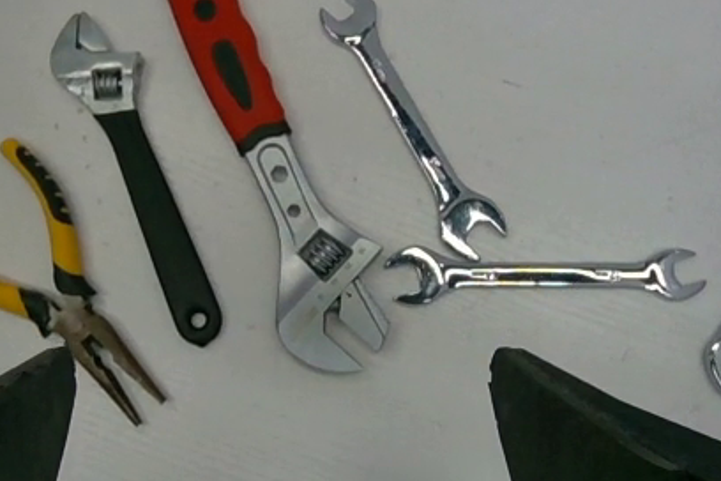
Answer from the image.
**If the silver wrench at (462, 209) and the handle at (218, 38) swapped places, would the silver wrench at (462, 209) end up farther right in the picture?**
no

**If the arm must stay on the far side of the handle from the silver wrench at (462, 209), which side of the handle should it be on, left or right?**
left

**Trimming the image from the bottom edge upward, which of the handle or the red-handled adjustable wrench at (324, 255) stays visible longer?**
the handle

